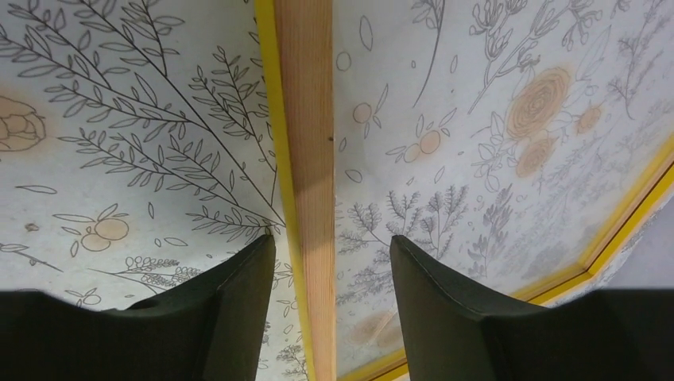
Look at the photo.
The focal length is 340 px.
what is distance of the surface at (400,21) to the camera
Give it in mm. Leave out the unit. 113
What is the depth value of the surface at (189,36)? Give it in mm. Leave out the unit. 90
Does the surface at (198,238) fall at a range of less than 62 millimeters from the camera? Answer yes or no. no
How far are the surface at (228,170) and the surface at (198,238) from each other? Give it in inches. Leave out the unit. 1.3
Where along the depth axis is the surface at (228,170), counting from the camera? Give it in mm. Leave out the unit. 120
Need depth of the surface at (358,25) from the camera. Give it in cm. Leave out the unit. 10.8
